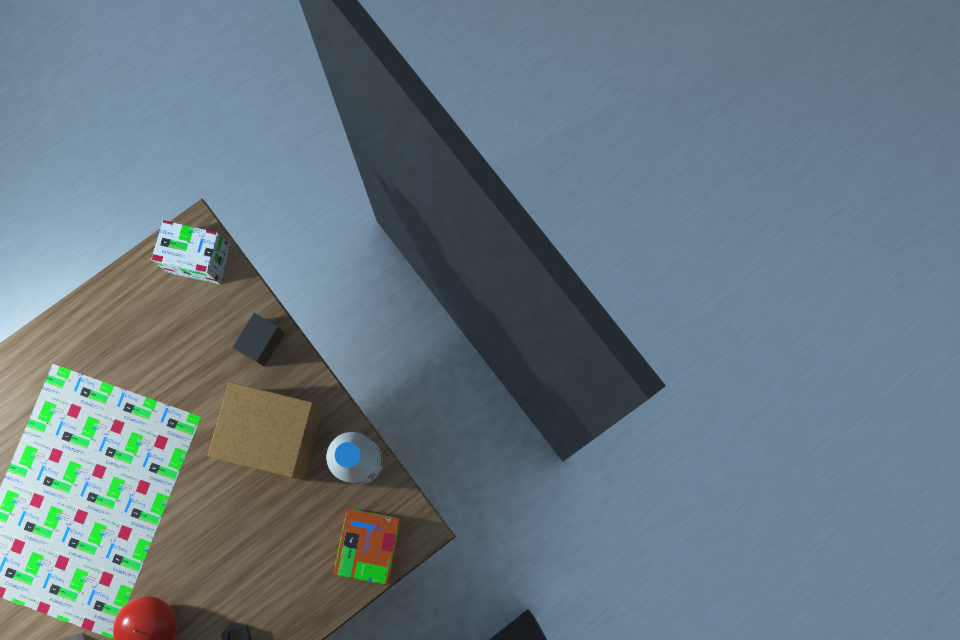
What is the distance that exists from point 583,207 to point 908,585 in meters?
0.928

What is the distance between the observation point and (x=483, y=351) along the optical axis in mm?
2040

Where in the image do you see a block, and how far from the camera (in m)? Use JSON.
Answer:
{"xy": [259, 339], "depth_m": 1.427}

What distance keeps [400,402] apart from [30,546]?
82.2cm

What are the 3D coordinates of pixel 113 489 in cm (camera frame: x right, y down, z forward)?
(-47.2, 21.8, 144.6)

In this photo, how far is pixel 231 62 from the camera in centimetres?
224.6

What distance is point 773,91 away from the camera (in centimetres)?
223.3

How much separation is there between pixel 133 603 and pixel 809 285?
4.547 ft

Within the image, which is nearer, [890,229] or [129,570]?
[129,570]

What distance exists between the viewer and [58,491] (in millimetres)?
1446

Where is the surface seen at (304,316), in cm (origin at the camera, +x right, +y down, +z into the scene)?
(-33.7, -0.7, 215.4)

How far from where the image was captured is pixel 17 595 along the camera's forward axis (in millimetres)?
1423

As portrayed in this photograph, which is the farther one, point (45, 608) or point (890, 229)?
point (890, 229)

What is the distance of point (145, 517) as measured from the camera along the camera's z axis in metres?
1.440

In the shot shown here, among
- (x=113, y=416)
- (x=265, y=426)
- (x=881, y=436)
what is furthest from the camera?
(x=881, y=436)

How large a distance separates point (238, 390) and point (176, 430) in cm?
14.3

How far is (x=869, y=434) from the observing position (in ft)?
6.932

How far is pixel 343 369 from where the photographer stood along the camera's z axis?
213.6cm
